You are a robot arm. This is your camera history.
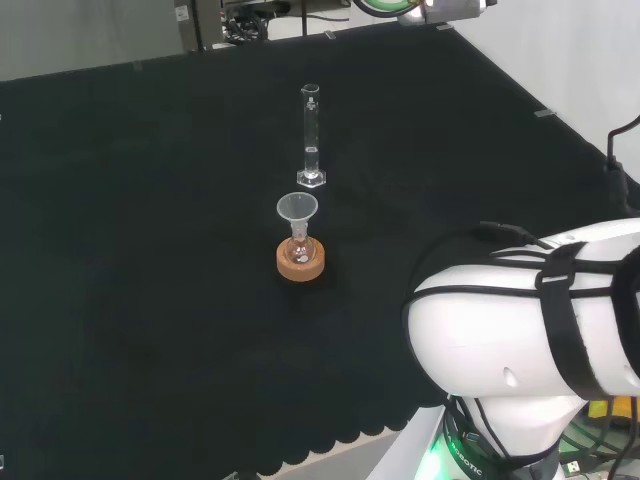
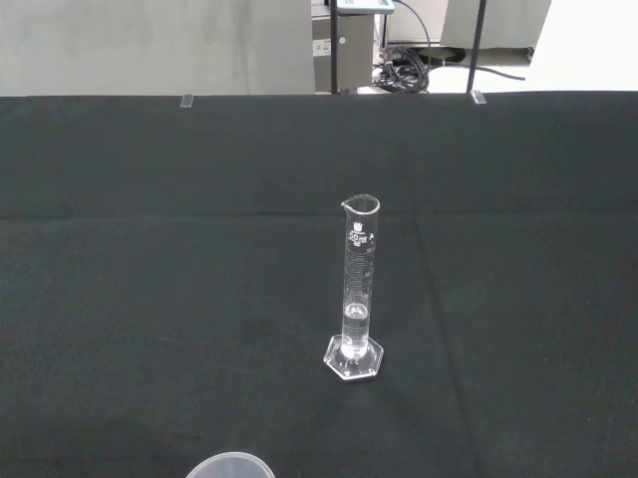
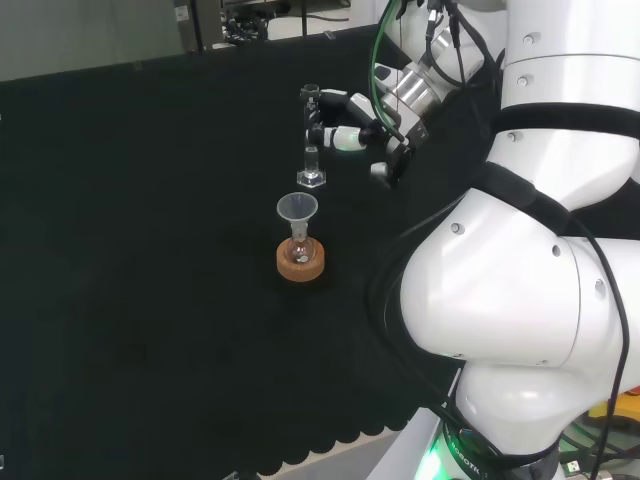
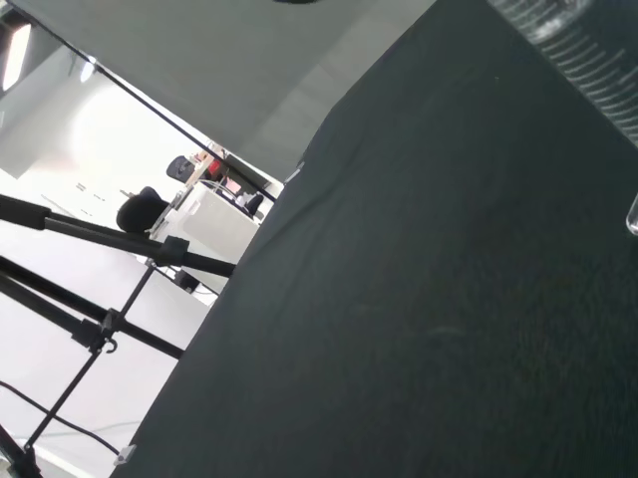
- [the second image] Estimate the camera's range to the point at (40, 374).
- Maybe 60.6 centimetres.
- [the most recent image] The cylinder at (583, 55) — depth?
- Around 14.8 centimetres.
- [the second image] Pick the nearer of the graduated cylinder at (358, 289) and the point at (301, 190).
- The graduated cylinder at (358, 289) is closest.
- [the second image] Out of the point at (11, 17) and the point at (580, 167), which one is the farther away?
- Farther: the point at (11, 17)
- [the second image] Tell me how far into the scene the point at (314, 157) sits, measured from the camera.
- Around 90.7 centimetres.
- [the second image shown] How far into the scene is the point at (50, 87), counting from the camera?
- Looks like 195.7 centimetres.
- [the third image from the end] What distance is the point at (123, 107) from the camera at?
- Maybe 101.9 centimetres.
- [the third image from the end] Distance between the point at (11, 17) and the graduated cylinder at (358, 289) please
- Roughly 169.3 centimetres.
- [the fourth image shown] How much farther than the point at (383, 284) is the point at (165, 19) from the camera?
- About 164.5 centimetres.
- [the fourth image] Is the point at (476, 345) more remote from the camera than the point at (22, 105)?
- no
